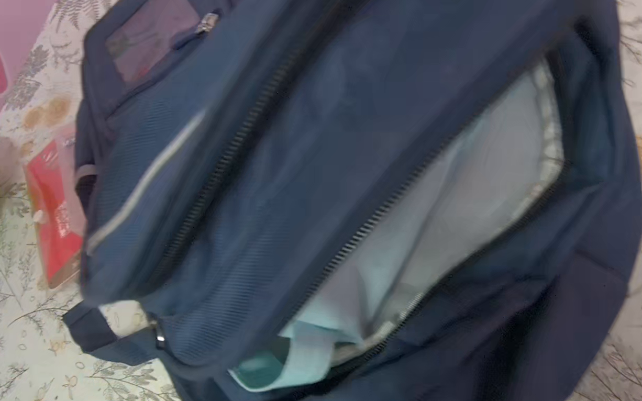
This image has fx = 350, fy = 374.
Query: Let me check the distance from the flat red packet near (55, 214) to the point at (610, 212). Tell me briefly.
Result: Roughly 18.3 inches in a straight line.
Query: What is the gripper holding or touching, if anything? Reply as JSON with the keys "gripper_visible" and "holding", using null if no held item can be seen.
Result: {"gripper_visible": false, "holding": null}
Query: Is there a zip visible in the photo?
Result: Yes, there is a zip visible.
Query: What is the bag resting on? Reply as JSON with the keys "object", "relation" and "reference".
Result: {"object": "bag", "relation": "on", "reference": "pale surface with a plant pattern"}
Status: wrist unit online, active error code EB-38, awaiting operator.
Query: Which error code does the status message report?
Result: Error code EB-38
Query: In this picture, how far from the camera is the point at (598, 323)? Answer in a sentence.
Result: Its depth is about 5.3 inches.
